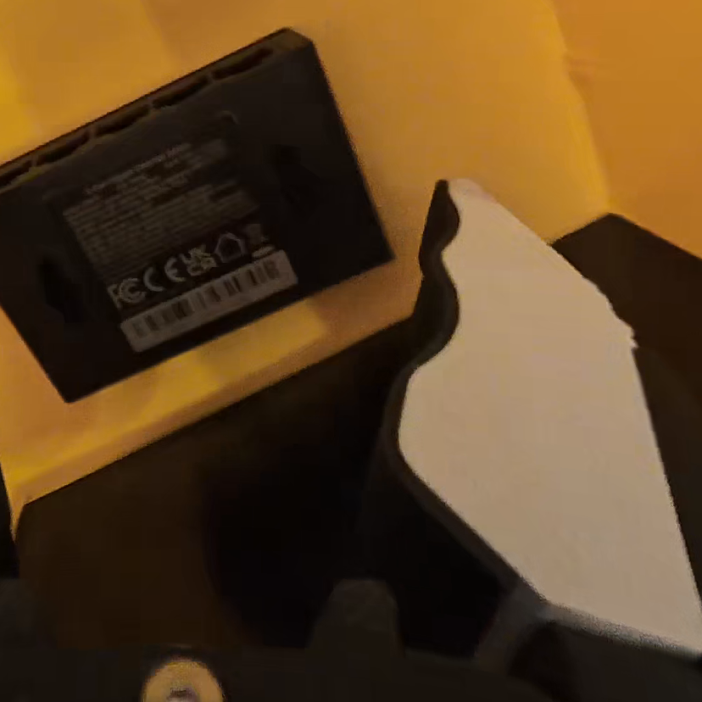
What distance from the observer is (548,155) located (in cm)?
18.5

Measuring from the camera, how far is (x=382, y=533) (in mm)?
80

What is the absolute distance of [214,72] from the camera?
0.438 ft

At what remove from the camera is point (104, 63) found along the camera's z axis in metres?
0.134

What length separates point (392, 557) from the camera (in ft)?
0.264

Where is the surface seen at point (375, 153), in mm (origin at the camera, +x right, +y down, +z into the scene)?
(4, -49, 168)

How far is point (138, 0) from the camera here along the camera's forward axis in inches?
5.09

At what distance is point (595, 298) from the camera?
4.10 inches

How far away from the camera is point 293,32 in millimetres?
138

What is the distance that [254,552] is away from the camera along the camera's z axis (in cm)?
16.0
